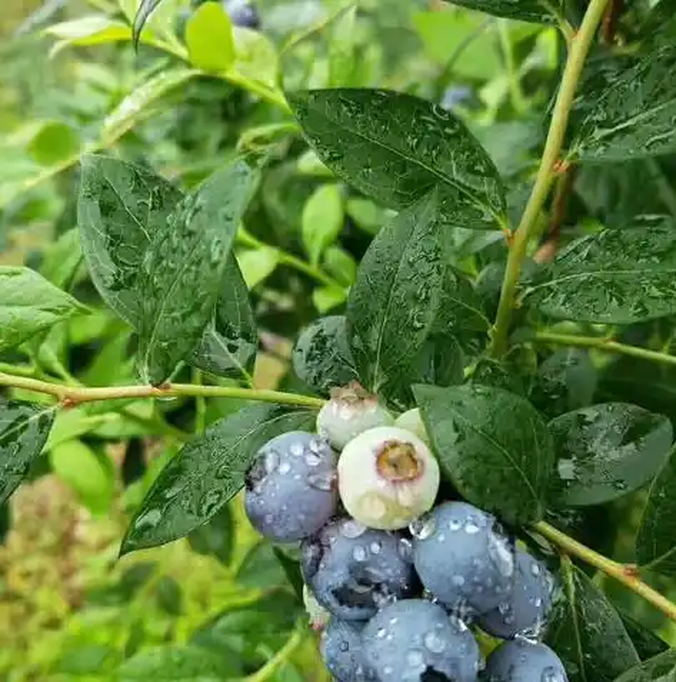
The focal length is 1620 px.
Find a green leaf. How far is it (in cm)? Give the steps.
Pixel: (190, 269)
Endpoints: (147, 381), (236, 160)
Size in the image = √((236 - 147)² + (381 - 160)²) = 238 px
True size ≈ 3.5 cm
Distance from the camera = focal length · true size / size in the image = 1620 · 3.5 / 238 = 23.8 cm
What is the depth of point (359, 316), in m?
0.26
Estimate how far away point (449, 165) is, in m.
0.28
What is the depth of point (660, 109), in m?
0.27
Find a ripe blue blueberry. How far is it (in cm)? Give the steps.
Pixel: (419, 645)
Endpoints: (362, 632), (479, 656)
Size in the image = √((479 - 362)² + (656 - 632)²) = 119 px
True size ≈ 1.6 cm
Distance from the camera = focal length · true size / size in the image = 1620 · 1.6 / 119 = 21.8 cm
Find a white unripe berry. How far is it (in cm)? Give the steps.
Pixel: (388, 478)
Endpoints: (386, 529), (388, 426)
Size in the image = √((388 - 386)² + (529 - 426)²) = 103 px
True size ≈ 1.4 cm
Distance from the camera = focal length · true size / size in the image = 1620 · 1.4 / 103 = 22.0 cm
